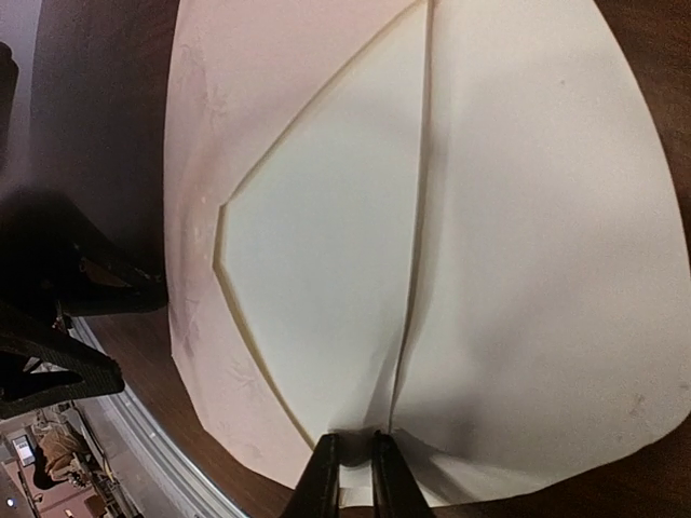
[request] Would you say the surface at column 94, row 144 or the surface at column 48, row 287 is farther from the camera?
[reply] the surface at column 94, row 144
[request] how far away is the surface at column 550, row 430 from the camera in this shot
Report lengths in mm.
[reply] 68 mm
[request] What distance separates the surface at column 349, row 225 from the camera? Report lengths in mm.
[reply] 93 mm
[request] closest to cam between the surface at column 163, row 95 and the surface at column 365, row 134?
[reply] the surface at column 365, row 134
